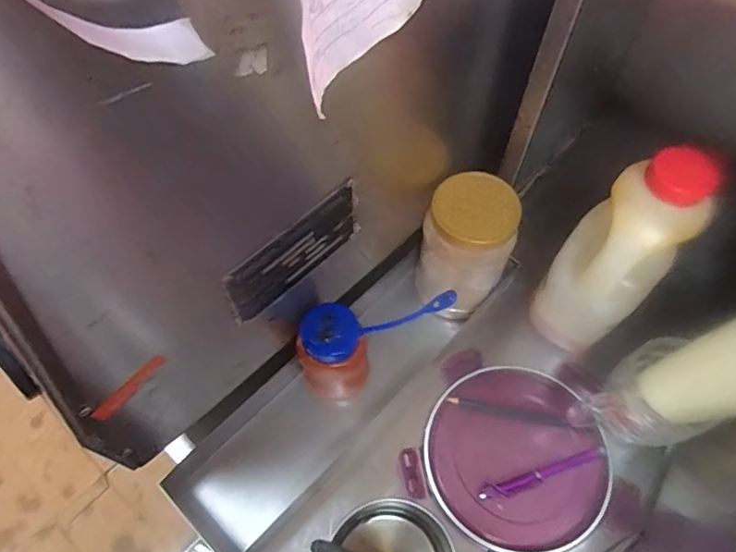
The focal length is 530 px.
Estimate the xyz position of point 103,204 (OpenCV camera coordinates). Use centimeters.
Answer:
(-13.0, -3.4, 26.5)

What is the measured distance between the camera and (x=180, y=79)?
0.254m

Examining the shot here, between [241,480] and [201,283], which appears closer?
[201,283]

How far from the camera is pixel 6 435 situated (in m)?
0.997

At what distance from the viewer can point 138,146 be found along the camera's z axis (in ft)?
0.853

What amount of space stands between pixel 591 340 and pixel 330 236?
0.326 m

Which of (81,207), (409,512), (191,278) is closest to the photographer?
(81,207)

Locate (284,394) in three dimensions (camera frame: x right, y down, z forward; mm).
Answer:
(-98, 141, 613)

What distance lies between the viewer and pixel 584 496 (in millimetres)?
545

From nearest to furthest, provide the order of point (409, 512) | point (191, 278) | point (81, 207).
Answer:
point (81, 207)
point (191, 278)
point (409, 512)

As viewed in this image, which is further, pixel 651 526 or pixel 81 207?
pixel 651 526

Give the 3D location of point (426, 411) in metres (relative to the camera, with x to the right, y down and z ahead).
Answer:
(0.067, 0.156, 0.587)

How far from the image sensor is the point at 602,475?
1.806ft

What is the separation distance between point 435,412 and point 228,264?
0.323 meters

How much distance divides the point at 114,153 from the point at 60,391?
0.577 feet

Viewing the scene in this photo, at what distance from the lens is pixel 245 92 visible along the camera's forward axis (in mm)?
290

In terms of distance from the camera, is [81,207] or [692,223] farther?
[692,223]

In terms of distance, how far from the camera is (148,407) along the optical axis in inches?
16.44

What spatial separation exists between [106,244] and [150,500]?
0.819 m

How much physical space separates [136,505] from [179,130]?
881mm

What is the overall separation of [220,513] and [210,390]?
15.5 cm

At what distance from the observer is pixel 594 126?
0.848 metres

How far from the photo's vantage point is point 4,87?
0.199 meters
